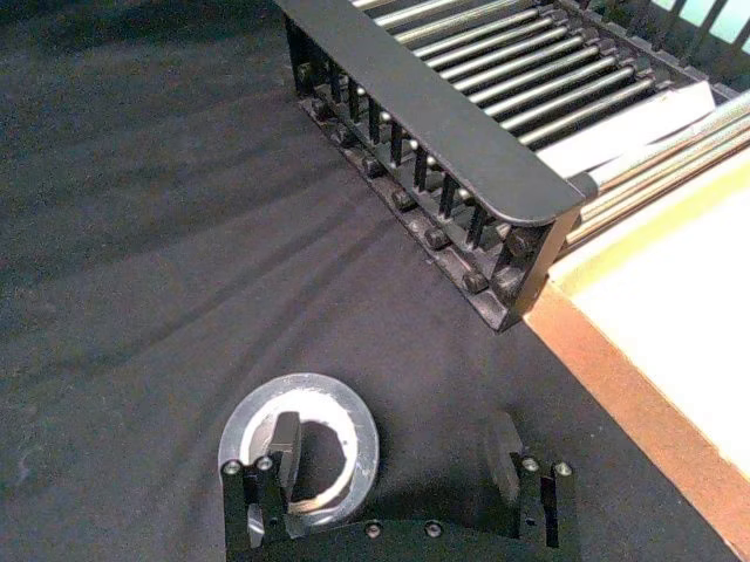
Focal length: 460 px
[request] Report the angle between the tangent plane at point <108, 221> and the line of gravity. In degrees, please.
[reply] 90 deg.
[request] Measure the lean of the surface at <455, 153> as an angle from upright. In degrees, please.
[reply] 90 deg.
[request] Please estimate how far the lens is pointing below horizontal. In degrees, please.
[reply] 56 deg.
